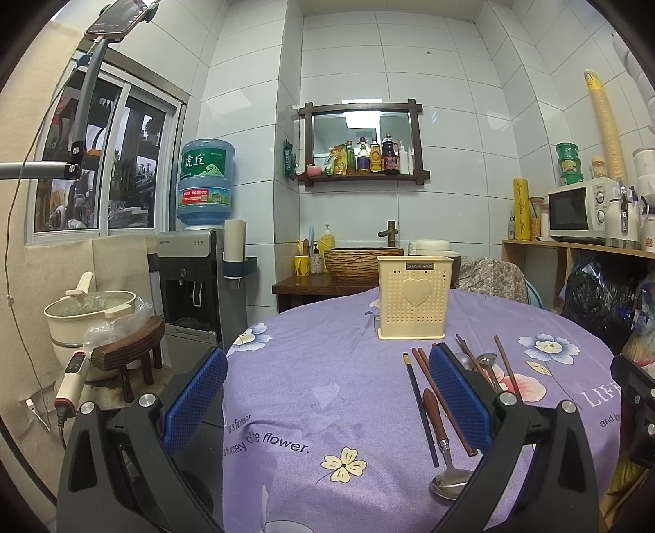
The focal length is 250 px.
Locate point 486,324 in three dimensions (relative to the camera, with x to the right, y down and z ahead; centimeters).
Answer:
(36.4, 11.3, 48.7)

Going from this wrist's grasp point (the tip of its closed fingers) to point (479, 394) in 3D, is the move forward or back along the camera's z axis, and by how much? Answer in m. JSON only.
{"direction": "back", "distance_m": 0.064}

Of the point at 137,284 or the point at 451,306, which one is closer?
the point at 451,306

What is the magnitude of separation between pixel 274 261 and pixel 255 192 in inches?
13.58

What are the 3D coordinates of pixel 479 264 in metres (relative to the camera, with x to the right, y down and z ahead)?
(0.665, -0.046, 0.960)

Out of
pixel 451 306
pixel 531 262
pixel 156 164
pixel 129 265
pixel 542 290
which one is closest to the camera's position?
pixel 451 306

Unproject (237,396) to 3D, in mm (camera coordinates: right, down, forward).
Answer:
(-118, 157, 285)

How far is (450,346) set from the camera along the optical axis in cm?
40.7

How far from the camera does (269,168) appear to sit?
1087mm

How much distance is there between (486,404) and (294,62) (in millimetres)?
1872

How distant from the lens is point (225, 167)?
0.972 metres

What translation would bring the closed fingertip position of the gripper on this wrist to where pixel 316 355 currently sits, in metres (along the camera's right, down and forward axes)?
(-0.019, 0.099, 0.275)

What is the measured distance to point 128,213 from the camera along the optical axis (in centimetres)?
84.6

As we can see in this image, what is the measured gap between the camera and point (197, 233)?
87.5 cm

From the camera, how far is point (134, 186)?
33.73 inches

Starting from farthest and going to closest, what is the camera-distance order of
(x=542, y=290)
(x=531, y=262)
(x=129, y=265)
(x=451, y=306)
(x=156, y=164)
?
(x=531, y=262) > (x=542, y=290) > (x=156, y=164) > (x=129, y=265) > (x=451, y=306)

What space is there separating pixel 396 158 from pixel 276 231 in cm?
76.6

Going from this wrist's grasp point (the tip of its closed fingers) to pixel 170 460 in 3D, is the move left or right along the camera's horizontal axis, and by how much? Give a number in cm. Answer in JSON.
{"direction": "left", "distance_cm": 4.0}

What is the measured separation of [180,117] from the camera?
970 millimetres

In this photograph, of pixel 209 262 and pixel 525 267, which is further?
pixel 525 267

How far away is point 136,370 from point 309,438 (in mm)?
496

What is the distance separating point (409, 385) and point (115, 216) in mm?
1195

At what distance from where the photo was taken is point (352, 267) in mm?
1062

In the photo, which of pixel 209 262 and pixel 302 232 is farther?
pixel 302 232

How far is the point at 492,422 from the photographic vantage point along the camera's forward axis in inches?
2.16

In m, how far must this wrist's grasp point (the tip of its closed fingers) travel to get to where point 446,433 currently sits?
0.188

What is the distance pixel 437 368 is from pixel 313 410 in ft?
0.681
